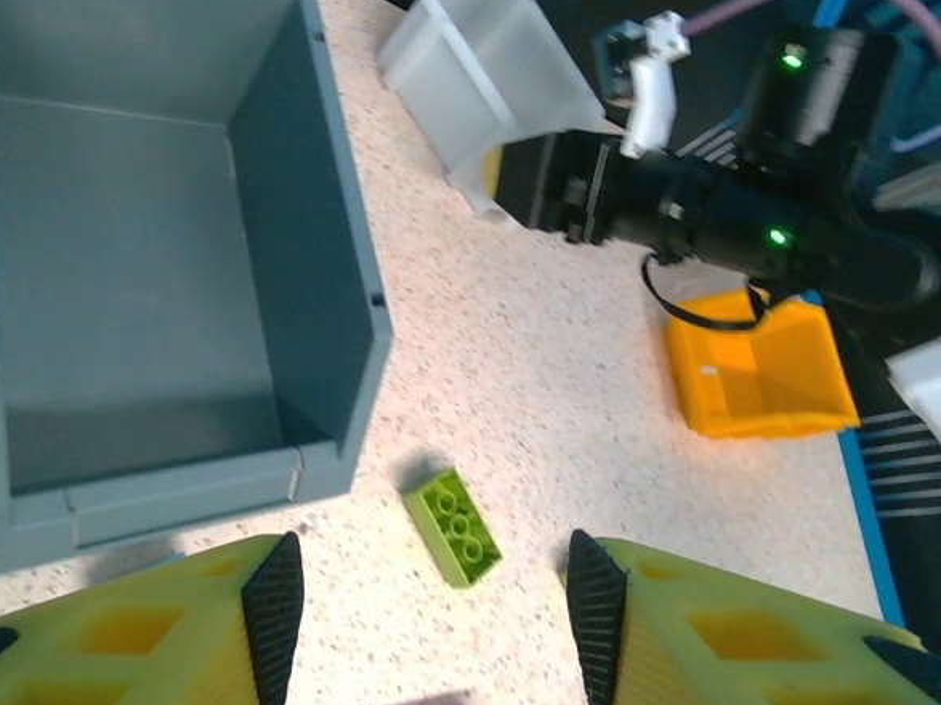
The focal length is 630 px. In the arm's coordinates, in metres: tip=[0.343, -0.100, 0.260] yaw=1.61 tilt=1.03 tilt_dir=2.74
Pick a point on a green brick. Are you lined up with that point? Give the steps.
Green brick: pixel (448, 519)
Where the gripper would land if it went straight down: (125, 594)
Error right in the picture: about 0.167 m
Error up in the picture: about 0.044 m
Picture right, in the arm's axes = (cos(yaw), sin(yaw)) = (cos(1.61), sin(1.61)) = (-0.039, 0.999)
Picture up, in the arm's axes = (-sin(yaw), cos(yaw)) = (-0.999, -0.039)
Move = error right * picture right + error up * picture up = 0.167 * (-0.039, 0.999) + 0.044 * (-0.999, -0.039) = (-0.050, 0.165) m
Target = tip + move = (0.343, -0.100) + (-0.050, 0.165) = (0.293, 0.065) m
Length of the move = sqrt((-0.050)^2 + 0.165^2) = 0.172 m
Lined up (within 0.02 m)? 0.172 >= 0.02, so no
